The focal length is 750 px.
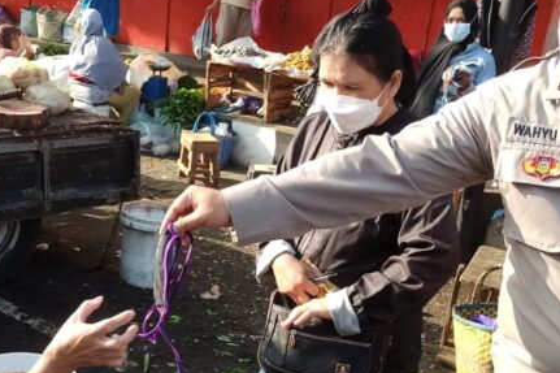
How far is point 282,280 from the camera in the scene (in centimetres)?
253

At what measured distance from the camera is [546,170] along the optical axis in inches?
73.7

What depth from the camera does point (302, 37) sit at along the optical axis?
34.6ft

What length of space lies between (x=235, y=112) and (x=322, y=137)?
6.43 meters

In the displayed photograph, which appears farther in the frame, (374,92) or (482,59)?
(482,59)

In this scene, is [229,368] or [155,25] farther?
[155,25]

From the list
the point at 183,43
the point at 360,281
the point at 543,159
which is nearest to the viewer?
the point at 543,159

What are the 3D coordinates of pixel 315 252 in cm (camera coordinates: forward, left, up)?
(263, -12, -23)

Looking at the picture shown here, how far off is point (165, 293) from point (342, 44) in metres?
1.02

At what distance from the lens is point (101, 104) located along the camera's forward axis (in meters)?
7.66

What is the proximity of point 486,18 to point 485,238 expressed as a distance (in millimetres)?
1712

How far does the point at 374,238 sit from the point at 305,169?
63cm

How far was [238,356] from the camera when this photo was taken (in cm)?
471

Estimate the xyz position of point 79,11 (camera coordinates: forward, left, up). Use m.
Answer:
(10.87, 2.90, 2.53)

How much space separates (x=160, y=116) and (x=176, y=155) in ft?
1.64

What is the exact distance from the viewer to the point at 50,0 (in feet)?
44.8

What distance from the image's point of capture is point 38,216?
503cm

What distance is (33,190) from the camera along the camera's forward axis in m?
4.96

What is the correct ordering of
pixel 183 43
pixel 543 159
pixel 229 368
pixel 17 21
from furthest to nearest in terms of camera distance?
pixel 17 21
pixel 183 43
pixel 229 368
pixel 543 159

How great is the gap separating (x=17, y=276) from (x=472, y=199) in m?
3.30

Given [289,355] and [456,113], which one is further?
[289,355]

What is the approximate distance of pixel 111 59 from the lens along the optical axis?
299 inches

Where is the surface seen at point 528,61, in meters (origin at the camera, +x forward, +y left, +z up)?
(2.11, -0.66, 0.33)
